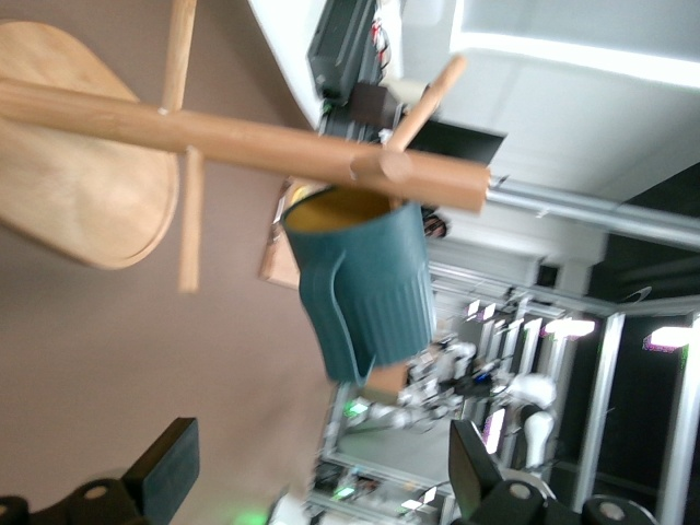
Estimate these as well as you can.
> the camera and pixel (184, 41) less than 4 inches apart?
No
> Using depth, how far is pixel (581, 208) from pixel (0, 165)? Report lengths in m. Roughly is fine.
0.84
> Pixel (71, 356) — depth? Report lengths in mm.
355
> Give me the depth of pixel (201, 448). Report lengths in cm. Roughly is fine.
66
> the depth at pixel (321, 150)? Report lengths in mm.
212
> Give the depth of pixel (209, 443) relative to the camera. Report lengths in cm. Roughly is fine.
69
